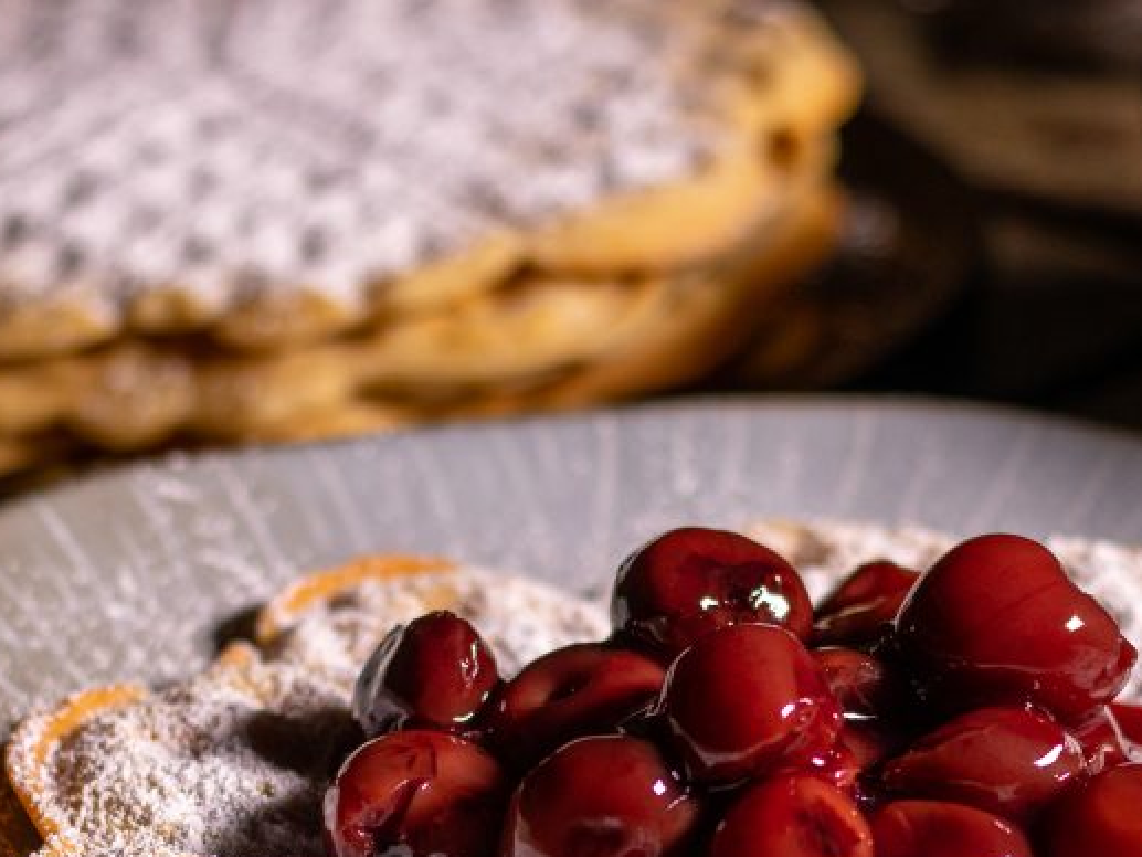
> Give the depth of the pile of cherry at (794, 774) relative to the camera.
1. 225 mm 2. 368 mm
2
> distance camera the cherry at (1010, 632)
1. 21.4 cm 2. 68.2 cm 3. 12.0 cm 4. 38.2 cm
4
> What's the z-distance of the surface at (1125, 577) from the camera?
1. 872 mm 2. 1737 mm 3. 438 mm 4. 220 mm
3
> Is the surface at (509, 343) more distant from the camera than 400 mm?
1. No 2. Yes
2
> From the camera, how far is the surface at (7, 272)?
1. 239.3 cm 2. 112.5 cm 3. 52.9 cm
3
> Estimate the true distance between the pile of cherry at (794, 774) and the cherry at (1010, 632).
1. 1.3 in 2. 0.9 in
1
